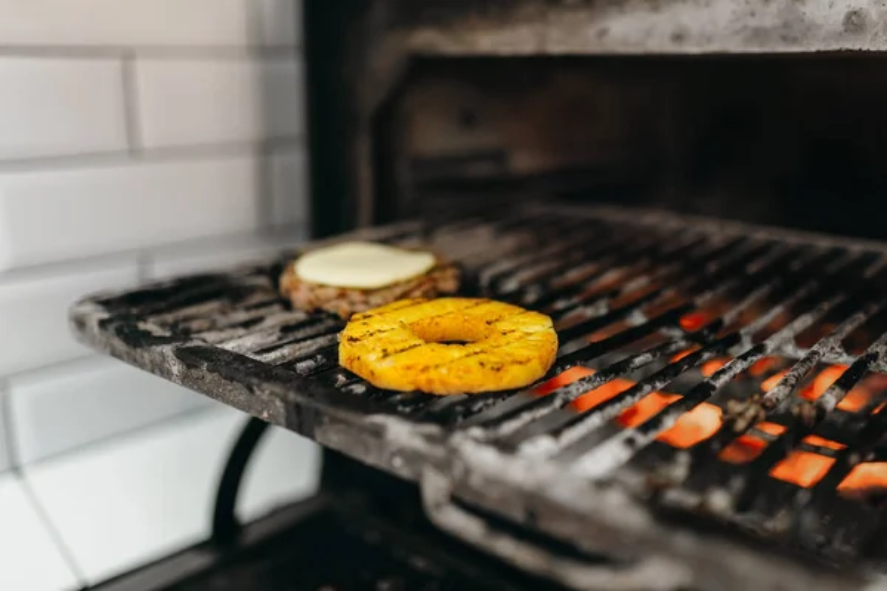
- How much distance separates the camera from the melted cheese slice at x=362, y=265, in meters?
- ~0.736 m
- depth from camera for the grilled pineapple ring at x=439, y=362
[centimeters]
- ~59.0 cm
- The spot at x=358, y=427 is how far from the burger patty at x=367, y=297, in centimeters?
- ~15.9 cm
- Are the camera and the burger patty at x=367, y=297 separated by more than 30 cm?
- yep
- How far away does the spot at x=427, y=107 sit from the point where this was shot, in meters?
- ~0.904 m
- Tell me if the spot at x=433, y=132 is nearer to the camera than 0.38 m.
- nope
